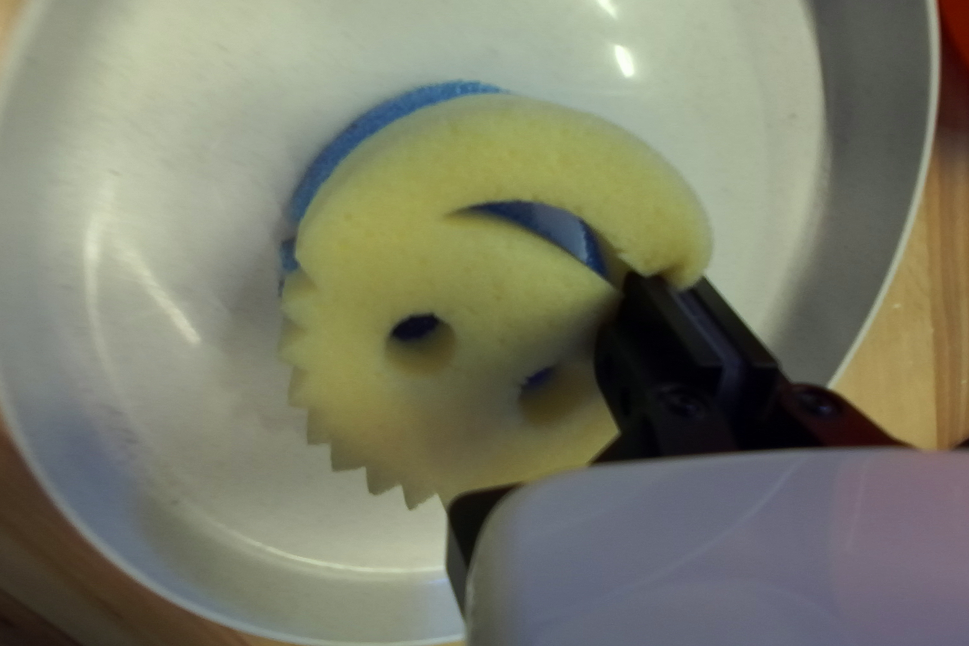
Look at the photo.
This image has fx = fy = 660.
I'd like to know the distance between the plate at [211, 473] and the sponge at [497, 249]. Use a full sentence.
The real-world distance between the plate and the sponge is approximately 0.105 m.

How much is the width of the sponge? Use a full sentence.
To grasp the sponge, the gripper must open about 0.073 m.

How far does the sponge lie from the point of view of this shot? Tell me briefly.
The depth of the sponge is 0.138 m.

